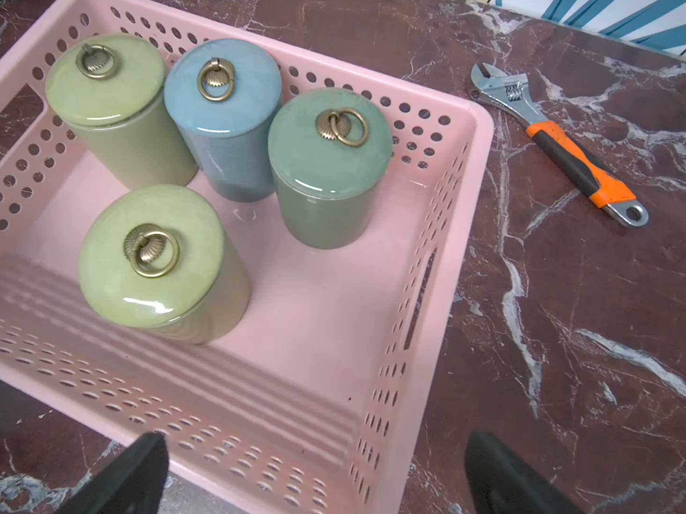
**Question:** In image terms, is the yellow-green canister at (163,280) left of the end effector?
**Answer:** Yep.

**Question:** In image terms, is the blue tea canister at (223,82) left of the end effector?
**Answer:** Yep.

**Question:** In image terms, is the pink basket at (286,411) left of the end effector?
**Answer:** Yep.

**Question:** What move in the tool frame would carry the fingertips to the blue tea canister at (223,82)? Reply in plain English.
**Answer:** In the end effector's own frame, reaching the blue tea canister at (223,82) takes a move of 0.060 m left, 0.096 m up and 0.168 m forward.

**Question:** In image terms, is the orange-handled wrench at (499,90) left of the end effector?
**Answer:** Nope.

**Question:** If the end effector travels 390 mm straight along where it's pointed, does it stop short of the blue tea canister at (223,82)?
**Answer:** Nope.

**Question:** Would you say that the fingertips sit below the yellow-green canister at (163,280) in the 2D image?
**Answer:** Yep.

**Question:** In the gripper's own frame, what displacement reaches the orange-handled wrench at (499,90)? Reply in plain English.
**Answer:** In gripper coordinates, the offset from the fingertips to the orange-handled wrench at (499,90) is 0.180 m right, 0.094 m up and 0.293 m forward.

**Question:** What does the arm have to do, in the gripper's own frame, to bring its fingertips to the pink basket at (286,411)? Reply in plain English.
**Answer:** The hand-frame displacement from the fingertips to the pink basket at (286,411) is 0.022 m left, 0.102 m down and 0.099 m forward.

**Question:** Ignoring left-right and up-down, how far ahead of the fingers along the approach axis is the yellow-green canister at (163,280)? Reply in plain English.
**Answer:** The remaining forward travel before the fingers are even with the yellow-green canister at (163,280) is 0.079 m.

